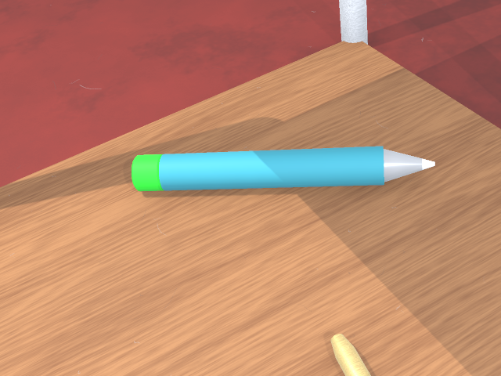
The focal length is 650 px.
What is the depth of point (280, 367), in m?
0.238
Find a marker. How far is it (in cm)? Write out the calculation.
Position in the image: (273, 168)
Opposite edges: (131, 174), (434, 163)
Span in pixels = √((434 - 131)² + (174 - 163)²) = 303 px
True span ≈ 14.1 cm
Distance = focal length × true span / span in pixels = 650 × 14.1 / 303 = 30.2 cm
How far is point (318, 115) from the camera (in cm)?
34.9
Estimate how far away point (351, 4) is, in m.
0.382
